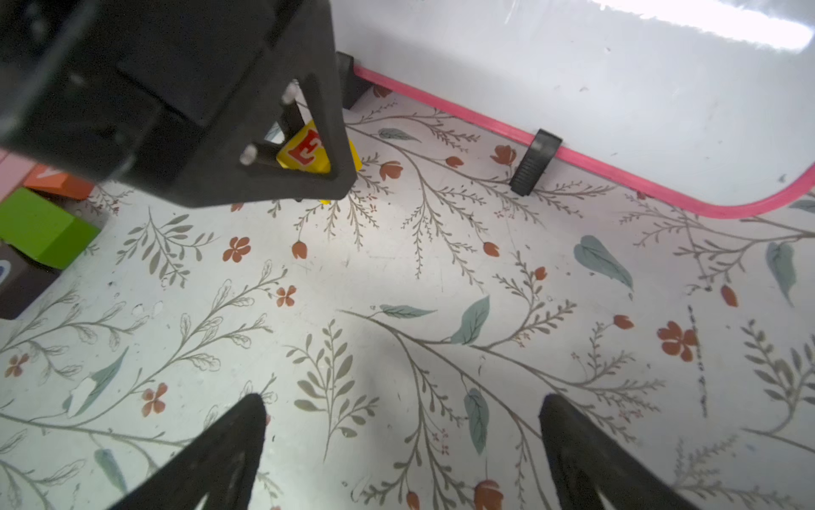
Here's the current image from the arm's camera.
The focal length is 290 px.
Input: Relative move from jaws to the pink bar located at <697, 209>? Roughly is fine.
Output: Right: 14 centimetres / up: 4 centimetres / forward: 7 centimetres
